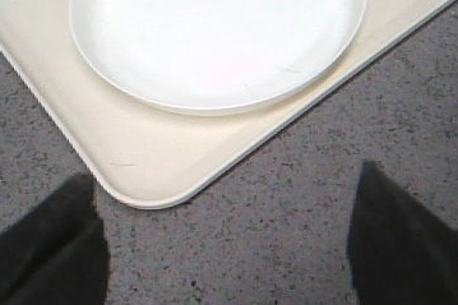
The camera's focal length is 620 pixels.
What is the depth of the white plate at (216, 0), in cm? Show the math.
Real size: about 18.1 cm
Edges: (69, 4), (365, 4)
Apparent size = 365 - 69 = 296 px
Distance = focal length * real size / apparent size = 620 * 18.1 / 296 = 37.9 cm
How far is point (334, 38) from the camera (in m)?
0.367
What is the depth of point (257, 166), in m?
0.332
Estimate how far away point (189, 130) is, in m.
0.346
